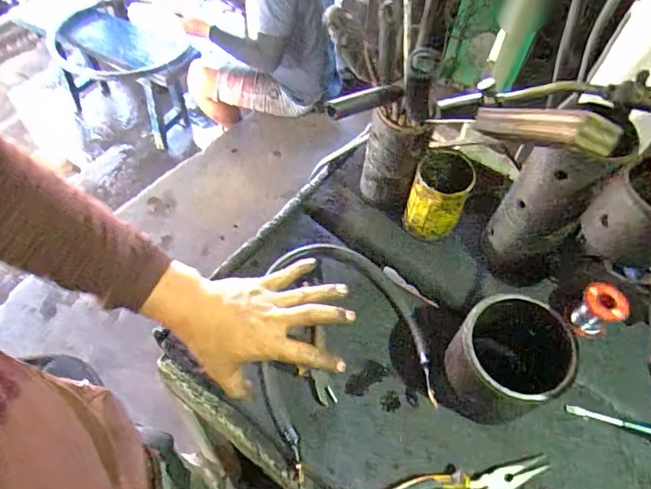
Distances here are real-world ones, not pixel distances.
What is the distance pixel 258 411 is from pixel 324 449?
8.7cm

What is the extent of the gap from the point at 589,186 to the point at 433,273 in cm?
24.9

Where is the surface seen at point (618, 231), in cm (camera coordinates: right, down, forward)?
(29.7, -1.3, 47.1)

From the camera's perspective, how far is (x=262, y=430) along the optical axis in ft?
1.77

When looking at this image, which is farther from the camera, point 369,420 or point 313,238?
point 313,238

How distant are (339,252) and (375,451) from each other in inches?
9.90

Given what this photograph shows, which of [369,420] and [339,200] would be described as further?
[339,200]

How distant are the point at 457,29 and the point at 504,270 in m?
1.22

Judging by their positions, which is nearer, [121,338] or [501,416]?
[501,416]

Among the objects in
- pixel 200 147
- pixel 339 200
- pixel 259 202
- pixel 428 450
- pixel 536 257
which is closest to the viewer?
pixel 428 450

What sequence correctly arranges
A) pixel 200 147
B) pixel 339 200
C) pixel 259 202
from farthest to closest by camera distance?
pixel 200 147 > pixel 259 202 > pixel 339 200

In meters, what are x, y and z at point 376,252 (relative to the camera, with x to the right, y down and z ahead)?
(0.077, 0.012, 0.694)

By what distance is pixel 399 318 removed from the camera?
608mm

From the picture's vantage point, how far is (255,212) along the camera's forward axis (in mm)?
1534

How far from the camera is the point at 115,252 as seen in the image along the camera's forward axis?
443 millimetres

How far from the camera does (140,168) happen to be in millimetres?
1734

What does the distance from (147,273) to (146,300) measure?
0.03m

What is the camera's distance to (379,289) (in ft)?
2.04

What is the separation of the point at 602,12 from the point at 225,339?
788 mm

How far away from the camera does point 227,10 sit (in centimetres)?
200.9

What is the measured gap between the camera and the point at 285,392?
0.55m

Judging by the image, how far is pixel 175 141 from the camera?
1.85 meters

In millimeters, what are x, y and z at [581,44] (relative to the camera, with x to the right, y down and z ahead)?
(464, -361, 842)
